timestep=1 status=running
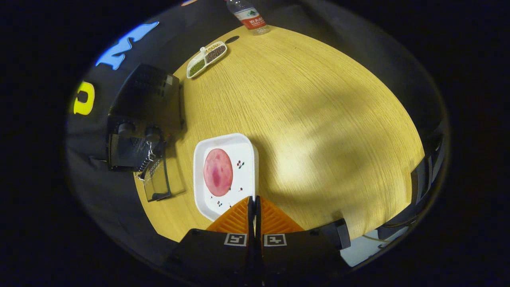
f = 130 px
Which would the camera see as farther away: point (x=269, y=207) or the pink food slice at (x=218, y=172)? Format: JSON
{"estimate": "pink food slice at (x=218, y=172)"}
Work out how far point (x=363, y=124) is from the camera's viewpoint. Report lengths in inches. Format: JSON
{"estimate_in": 4.6}
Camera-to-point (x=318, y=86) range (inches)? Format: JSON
{"estimate_in": 6.0}
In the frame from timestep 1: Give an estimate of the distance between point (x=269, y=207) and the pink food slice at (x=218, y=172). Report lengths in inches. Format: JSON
{"estimate_in": 4.5}
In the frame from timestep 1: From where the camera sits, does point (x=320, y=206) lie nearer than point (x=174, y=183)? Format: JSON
{"estimate": true}
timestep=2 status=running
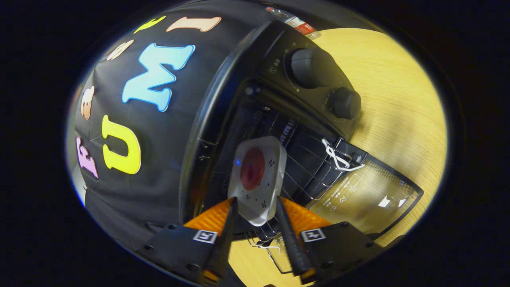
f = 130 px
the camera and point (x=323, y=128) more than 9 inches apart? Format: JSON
{"estimate": false}
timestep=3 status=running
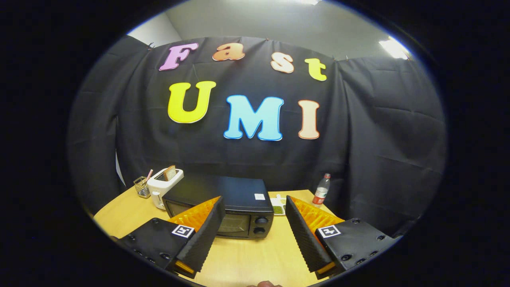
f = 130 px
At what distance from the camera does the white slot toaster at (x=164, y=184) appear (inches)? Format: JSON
{"estimate_in": 15.0}
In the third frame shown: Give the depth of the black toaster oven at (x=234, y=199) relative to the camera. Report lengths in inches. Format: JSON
{"estimate_in": 13.4}
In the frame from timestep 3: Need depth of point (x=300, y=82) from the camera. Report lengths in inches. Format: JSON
{"estimate_in": 31.5}
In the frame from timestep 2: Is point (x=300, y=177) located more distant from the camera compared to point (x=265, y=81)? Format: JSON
{"estimate": true}
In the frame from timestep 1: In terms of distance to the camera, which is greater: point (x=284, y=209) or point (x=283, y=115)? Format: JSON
{"estimate": "point (x=283, y=115)"}
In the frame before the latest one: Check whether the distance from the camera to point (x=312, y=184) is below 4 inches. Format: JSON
{"estimate": false}
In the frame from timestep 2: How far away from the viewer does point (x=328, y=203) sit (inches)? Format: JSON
{"estimate_in": 6.3}
